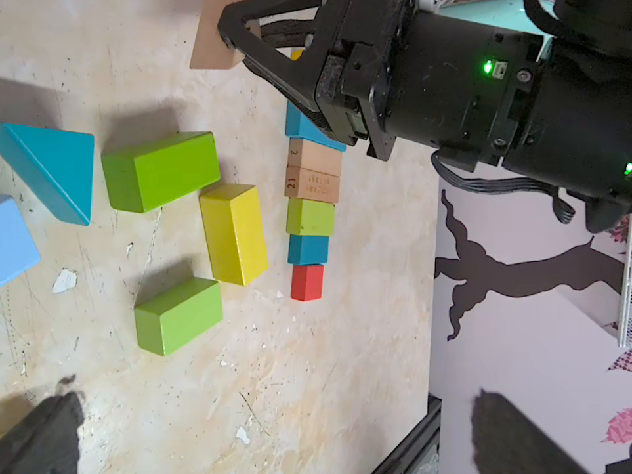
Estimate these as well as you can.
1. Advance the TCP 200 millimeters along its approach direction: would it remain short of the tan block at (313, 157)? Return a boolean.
true
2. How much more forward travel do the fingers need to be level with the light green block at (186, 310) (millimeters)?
Looks like 140 millimeters.
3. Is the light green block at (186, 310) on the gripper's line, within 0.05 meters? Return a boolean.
false
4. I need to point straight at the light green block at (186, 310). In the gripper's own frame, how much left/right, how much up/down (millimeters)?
Move 49 millimeters to the left and 101 millimeters down.
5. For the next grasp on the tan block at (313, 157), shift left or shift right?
Right.
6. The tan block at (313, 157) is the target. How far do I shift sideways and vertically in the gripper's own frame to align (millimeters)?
To line the gripper up with the tan block at (313, 157) in its own frame, it should move 42 millimeters to the right and 80 millimeters down.
